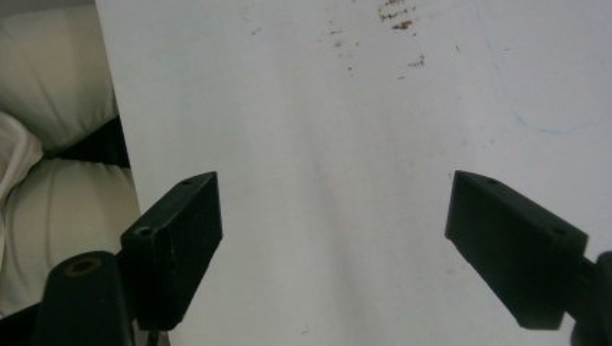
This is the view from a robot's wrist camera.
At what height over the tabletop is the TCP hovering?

roughly 0.123 m

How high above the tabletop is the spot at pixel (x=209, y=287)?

roughly 0.000 m

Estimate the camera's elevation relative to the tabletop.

roughly 0.236 m

